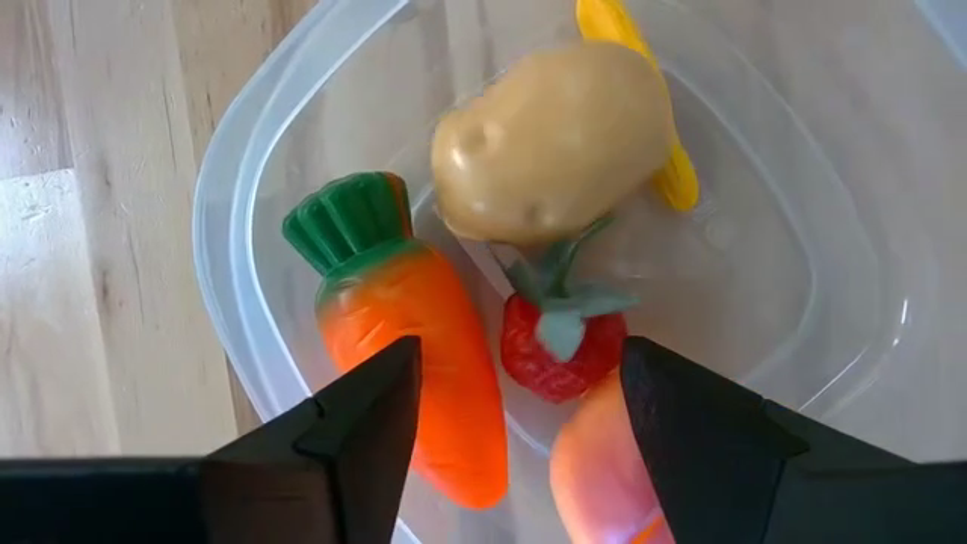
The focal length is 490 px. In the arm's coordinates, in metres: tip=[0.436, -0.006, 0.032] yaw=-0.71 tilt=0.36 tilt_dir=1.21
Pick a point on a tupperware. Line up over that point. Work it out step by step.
Tupperware: at (797, 281)
Spot straight below the gripper: (534, 353)
Gap right in the image ≈ 0.074 m
Gap up in the image ≈ 0.018 m
Image right, in the arm's axes = (cos(yaw), sin(yaw)) = (cos(-0.71), sin(-0.71)) = (0.758, -0.652)
Image up, in the arm's axes = (-sin(yaw), cos(yaw)) = (0.652, 0.758)
Move = gap right × image right + gap up × image up = 0.074 × (0.758, -0.652) + 0.018 × (0.652, 0.758) = (0.068, -0.035) m
Target = tip + move = (0.436, -0.006) + (0.068, -0.035) = (0.504, -0.041) m
Length of the move = √(0.068² + (-0.035)²) = 0.076 m
Lined up before the move (within 0.02 m)? 0.076 ≥ 0.02, so no
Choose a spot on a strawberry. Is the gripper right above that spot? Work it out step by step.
Strawberry: at (565, 330)
Spot straight below the gripper: (534, 353)
Gap right in the image ≈ 0.008 m
Gap up in the image ≈ 0.007 m
Image right, in the arm's axes = (cos(yaw), sin(yaw)) = (cos(-0.71), sin(-0.71)) = (0.758, -0.652)
Image up, in the arm's axes = (-sin(yaw), cos(yaw)) = (0.652, 0.758)
Move = gap right × image right + gap up × image up = 0.008 × (0.758, -0.652) + 0.007 × (0.652, 0.758) = (0.011, 0.000) m
Target = tip + move = (0.436, -0.006) + (0.011, 0.000) = (0.447, -0.006) m
Length of the move = √(0.011² + 0.000²) = 0.011 m
Lined up (within 0.02 m)? 0.011 < 0.02, so yes
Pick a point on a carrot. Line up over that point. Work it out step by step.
Carrot: at (390, 296)
Spot straight below the gripper: (534, 353)
Gap right in the image ≈ -0.034 m
Gap up in the image ≈ 0.015 m
Image right, in the arm's axes = (cos(yaw), sin(yaw)) = (cos(-0.71), sin(-0.71)) = (0.758, -0.652)
Image up, in the arm's axes = (-sin(yaw), cos(yaw)) = (0.652, 0.758)
Move = gap right × image right + gap up × image up = -0.034 × (0.758, -0.652) + 0.015 × (0.652, 0.758) = (-0.016, 0.034) m
Target = tip + move = (0.436, -0.006) + (-0.016, 0.034) = (0.420, 0.028) m
Length of the move = √((-0.016)² + 0.034²) = 0.038 m
Lined up before the move (within 0.02 m)? 0.038 ≥ 0.02, so no
